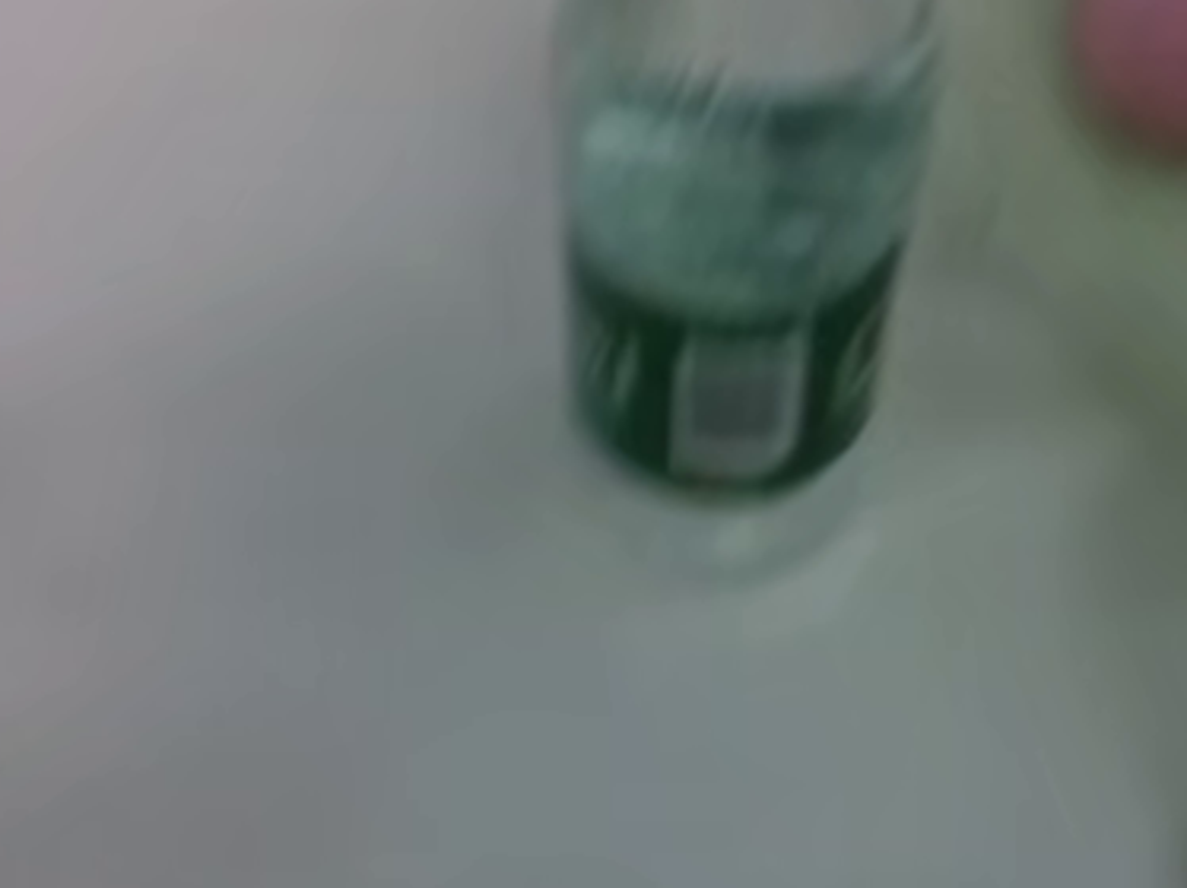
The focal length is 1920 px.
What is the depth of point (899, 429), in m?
0.40
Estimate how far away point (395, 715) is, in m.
0.36
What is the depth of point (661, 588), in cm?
38.0
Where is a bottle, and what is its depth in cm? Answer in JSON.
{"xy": [734, 188], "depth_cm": 28.8}
